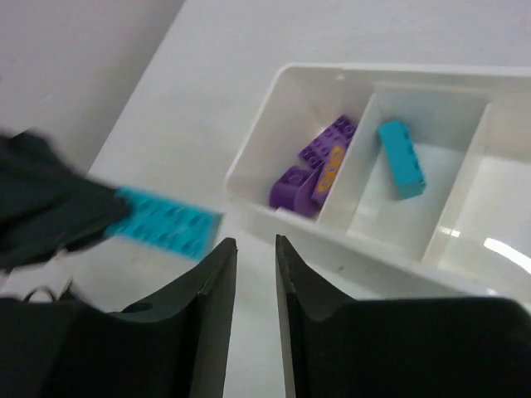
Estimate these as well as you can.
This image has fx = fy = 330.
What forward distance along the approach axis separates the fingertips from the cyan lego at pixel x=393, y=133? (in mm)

150 millimeters

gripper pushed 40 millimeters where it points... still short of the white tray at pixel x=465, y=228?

yes

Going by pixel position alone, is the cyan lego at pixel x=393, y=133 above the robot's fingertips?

yes

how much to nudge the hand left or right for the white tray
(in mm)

right 167 millimeters

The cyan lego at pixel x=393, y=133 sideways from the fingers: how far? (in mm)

right 117 millimeters

